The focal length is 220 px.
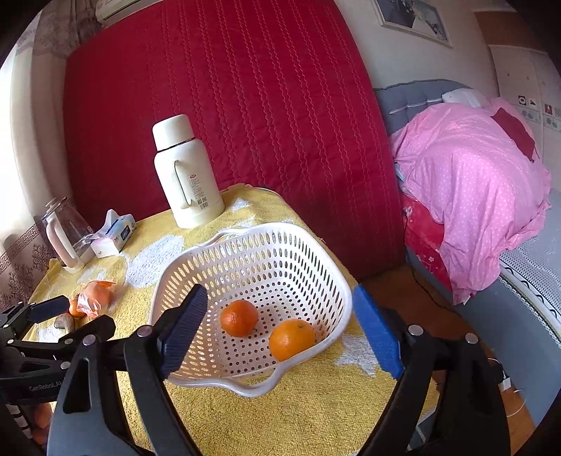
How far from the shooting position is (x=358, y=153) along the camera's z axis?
95.2 centimetres

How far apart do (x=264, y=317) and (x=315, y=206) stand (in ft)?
2.690

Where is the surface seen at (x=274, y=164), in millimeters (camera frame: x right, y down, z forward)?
(-16, -292, 933)

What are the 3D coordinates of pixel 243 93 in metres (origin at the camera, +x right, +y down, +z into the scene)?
(-0.159, -0.627, 0.838)

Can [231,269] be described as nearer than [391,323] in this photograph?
No

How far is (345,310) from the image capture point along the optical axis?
5.26 inches

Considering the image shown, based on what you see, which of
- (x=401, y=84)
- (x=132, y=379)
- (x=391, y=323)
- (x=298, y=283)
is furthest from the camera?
(x=401, y=84)

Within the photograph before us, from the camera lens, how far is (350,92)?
880mm

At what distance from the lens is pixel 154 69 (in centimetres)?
71.5

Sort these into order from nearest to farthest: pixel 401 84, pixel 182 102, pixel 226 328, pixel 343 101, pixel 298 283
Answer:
pixel 226 328
pixel 298 283
pixel 182 102
pixel 343 101
pixel 401 84

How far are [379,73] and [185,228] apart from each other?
1.491m

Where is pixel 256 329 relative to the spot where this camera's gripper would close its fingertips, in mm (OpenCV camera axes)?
(-23, 66, 75)

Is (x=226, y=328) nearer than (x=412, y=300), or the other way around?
(x=226, y=328)

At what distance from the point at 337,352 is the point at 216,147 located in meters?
0.921

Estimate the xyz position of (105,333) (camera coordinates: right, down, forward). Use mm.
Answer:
(-127, 76, 107)

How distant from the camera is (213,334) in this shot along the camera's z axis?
211 mm

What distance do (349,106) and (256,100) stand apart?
0.453 meters

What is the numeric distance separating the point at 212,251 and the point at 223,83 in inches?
36.39

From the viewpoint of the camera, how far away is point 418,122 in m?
1.012

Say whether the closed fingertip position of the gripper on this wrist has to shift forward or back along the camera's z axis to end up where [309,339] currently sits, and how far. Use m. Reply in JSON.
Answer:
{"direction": "forward", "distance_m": 0.027}

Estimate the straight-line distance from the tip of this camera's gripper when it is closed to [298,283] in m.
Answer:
0.112

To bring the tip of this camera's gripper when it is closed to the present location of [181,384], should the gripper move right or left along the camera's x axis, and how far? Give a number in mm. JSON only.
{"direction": "left", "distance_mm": 63}

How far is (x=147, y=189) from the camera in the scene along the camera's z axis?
2.907 ft

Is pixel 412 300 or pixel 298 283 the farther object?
pixel 412 300

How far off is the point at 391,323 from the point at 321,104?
3.418ft

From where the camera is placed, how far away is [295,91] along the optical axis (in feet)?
2.822

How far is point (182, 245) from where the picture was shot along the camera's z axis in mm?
382
